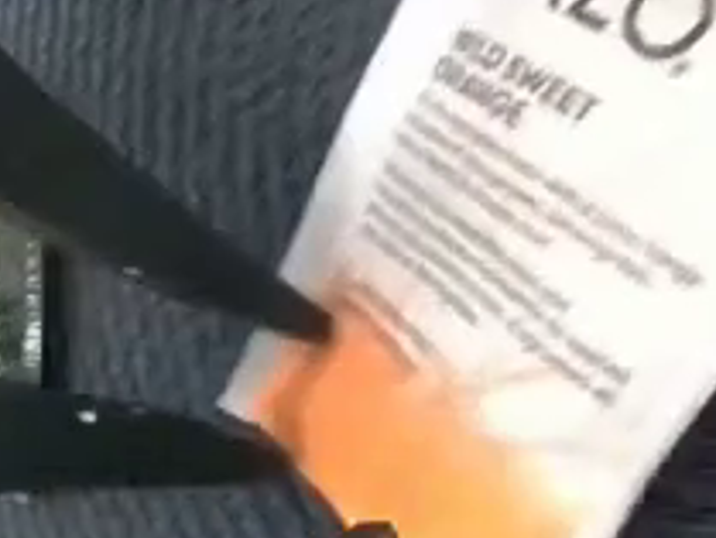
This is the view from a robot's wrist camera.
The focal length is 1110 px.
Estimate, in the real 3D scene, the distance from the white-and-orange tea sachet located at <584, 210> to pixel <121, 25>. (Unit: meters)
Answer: Around 0.089 m, point to point.
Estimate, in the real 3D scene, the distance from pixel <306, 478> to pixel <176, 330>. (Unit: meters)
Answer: Around 0.034 m, point to point.
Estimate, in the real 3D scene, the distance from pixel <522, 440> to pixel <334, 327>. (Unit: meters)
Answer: Around 0.035 m, point to point.
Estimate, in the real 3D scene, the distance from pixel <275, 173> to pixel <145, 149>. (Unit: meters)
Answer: Around 0.028 m, point to point.
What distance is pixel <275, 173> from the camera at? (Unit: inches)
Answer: About 6.3 in.
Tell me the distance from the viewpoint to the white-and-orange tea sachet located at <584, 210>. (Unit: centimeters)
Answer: I'd say 12.4 cm.
